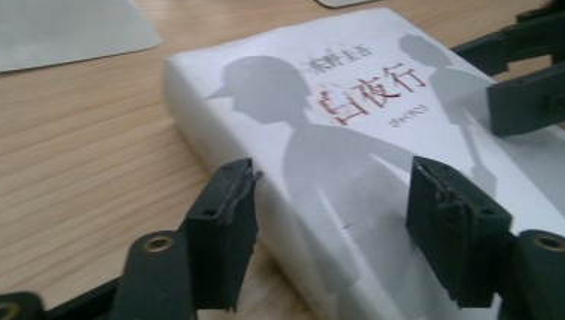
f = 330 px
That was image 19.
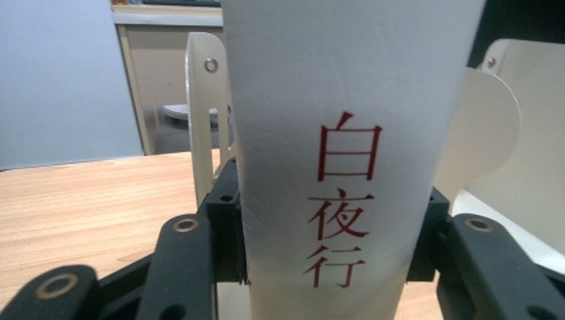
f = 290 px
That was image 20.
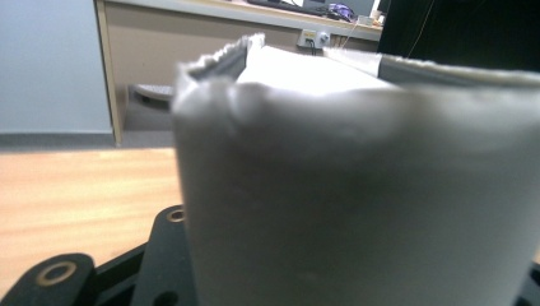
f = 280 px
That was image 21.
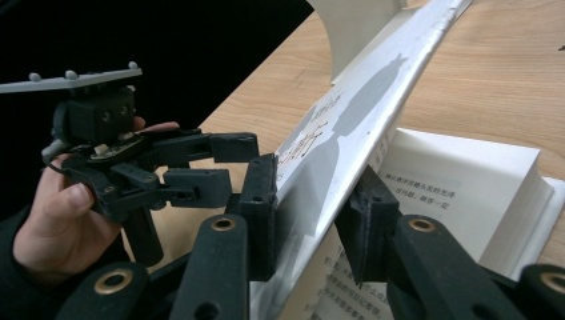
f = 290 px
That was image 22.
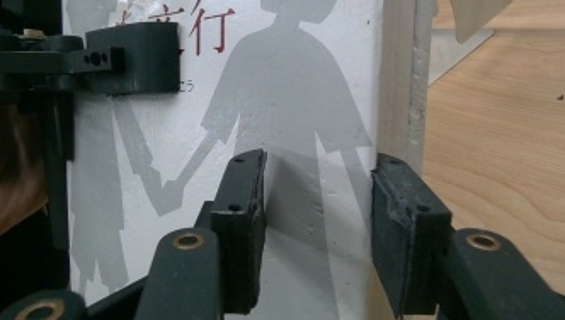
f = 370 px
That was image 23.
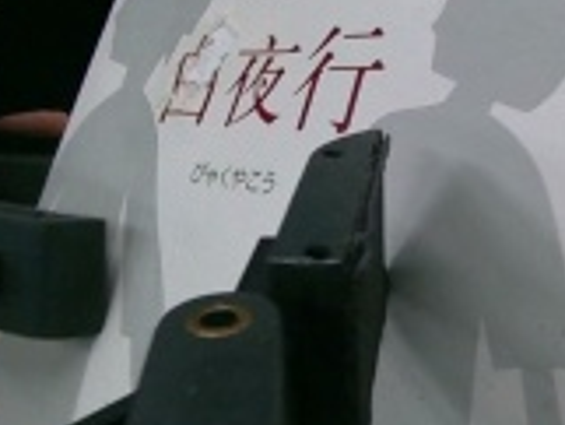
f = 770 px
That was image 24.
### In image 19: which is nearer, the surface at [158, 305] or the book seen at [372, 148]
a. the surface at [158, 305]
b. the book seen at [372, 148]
a

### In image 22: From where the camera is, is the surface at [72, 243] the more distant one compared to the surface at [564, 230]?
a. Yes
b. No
a

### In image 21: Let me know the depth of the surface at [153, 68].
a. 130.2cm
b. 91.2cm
a

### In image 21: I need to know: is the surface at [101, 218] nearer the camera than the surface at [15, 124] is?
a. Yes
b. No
a

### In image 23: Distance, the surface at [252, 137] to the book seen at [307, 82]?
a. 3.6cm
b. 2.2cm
b

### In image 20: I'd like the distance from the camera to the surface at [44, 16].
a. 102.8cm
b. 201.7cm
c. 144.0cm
a

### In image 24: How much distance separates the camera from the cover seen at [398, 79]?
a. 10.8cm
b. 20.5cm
a

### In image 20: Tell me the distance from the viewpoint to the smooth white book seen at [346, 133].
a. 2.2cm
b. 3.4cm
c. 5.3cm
c

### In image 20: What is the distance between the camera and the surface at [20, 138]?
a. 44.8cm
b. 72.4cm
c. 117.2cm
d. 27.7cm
c

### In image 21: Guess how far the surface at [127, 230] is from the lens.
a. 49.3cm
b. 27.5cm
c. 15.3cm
b

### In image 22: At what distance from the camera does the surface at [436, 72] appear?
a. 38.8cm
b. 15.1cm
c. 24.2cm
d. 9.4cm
c

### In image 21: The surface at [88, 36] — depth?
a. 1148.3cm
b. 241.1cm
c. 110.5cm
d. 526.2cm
c

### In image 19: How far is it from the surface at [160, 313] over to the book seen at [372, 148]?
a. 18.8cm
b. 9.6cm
b

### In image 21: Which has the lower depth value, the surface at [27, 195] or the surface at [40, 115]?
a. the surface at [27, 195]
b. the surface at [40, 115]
a

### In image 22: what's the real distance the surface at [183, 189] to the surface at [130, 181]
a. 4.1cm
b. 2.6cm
a

